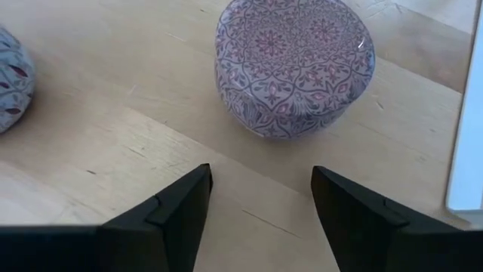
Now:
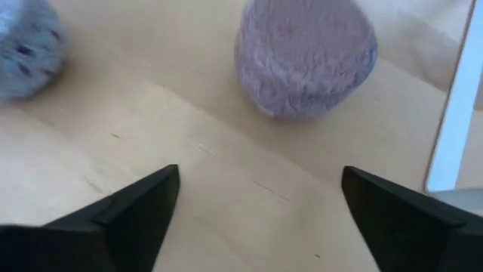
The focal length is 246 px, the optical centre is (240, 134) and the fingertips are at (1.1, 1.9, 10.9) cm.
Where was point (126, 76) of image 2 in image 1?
[101, 102]
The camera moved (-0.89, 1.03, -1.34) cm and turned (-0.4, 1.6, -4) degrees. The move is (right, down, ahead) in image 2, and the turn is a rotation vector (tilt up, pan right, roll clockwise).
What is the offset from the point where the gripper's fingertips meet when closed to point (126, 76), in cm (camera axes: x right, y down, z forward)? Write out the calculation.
Match in image 1: (101, 102)
Lens distortion: small
With the camera's turn undone = (101, 102) rotated by (0.4, -1.6, 4) degrees = (94, 90)
Parallax in x = 94 − 126 = -32 px
Pixels from centre = 94 − 240 = -146 px
Depth = (focal length × move right − pixels from centre × move ahead) ÷ parallax = (246 × (-0.89) − (-146) × (-1.34)) ÷ (-32) = (-218.94 − 195.64) ÷ (-32) = -414.58 ÷ (-32) = 13.0 cm
Right of the camera = (x − centre x) × depth ÷ focal length = (126 − 240) × 13.0 ÷ 246 = -6.0 cm
Down from the camera = (y − centre y) × depth ÷ focal length = (76 − 134) × 13.0 ÷ 246 = -3.1 cm
From the fingertips = (right, down, depth) − fingertips = (-6.0, -3.1, 13.0) − (1.1, 1.9, 10.9) = (-7.1, -5.0, 2.1) cm
Is that point where the fingertips would close? no
